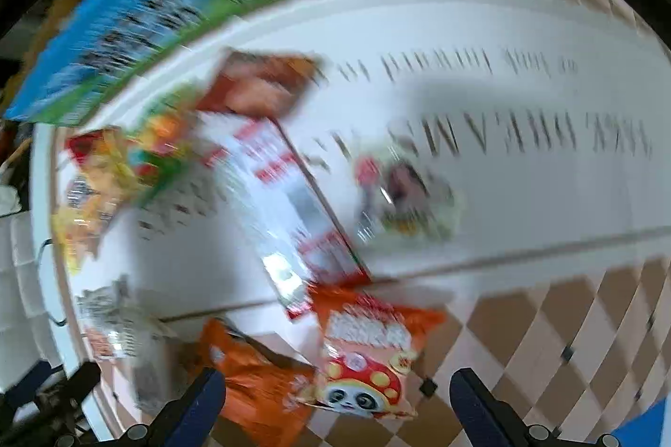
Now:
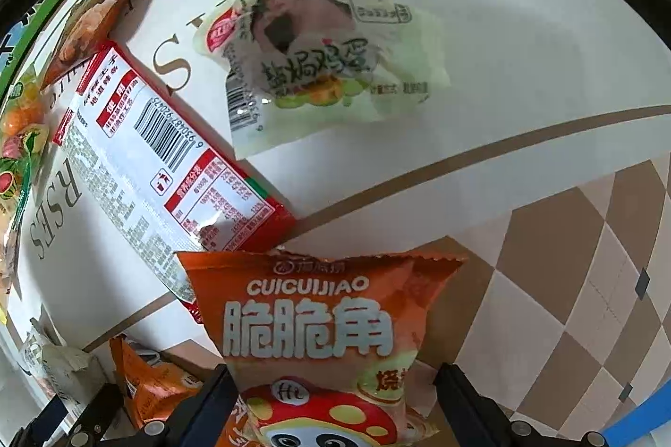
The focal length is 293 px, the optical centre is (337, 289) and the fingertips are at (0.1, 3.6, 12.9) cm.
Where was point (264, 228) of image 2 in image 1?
[353, 280]
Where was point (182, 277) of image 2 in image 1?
[296, 293]
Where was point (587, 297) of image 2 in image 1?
[520, 355]
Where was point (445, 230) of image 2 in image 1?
[443, 301]
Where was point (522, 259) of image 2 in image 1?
[482, 324]
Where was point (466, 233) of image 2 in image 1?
[453, 304]
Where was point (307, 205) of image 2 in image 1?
[378, 275]
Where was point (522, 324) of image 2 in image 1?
[477, 362]
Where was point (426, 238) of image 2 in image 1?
[432, 303]
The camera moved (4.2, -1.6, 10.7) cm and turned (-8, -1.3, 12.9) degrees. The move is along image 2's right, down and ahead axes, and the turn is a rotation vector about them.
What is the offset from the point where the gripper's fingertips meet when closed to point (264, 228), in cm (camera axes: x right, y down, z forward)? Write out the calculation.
Match in image 1: (353, 280)
Lens distortion: small
Corrected for the turn = (353, 280) rotated by (8, 1.3, -12.9) degrees = (353, 235)
Shift in x = 353 - 264 = 89 px
Pixels from centre = 353 - 337 = 16 px
Depth = (focal length * move right - pixels from centre * move ahead) / shift = (293 * 4.2 - 16 * 10.7) / 89 = (1230.6 - 171.2) / 89 = 1059.4 / 89 = 11.9 cm
Right of the camera ~ -3.1 cm
Down from the camera ~ -2.6 cm
Offset = (right, down, depth) - fingertips = (-3.1, -2.6, 11.9) - (0.1, 3.6, 12.9) = (-3.2, -6.2, -1.0) cm
If I closed now, would that point be between the fingertips? no
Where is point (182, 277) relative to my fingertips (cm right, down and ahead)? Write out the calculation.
Match in image 1: (296, 293)
Lens distortion: too large to triangulate
Depth by eye ~ 12.5 cm
Right of the camera ~ -7.4 cm
Down from the camera ~ -0.6 cm
Offset = (right, down, depth) - fingertips = (-7.4, -0.6, 12.5) - (0.1, 3.6, 12.9) = (-7.5, -4.2, -0.4) cm
If I closed now, would that point be between the fingertips? no
